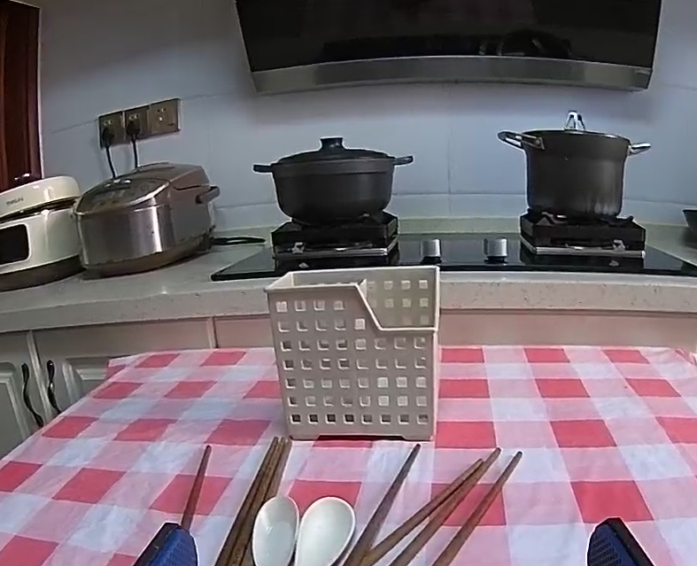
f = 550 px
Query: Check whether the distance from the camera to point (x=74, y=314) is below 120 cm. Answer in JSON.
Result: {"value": true}
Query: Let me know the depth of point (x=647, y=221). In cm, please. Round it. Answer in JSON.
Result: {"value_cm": 122}
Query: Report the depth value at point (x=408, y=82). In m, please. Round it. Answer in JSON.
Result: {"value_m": 1.26}
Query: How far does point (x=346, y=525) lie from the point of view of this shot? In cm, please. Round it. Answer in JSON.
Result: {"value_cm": 35}
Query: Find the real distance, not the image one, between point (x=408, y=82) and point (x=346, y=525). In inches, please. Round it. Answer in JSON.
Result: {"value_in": 45}
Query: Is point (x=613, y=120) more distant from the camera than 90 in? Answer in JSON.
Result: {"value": false}
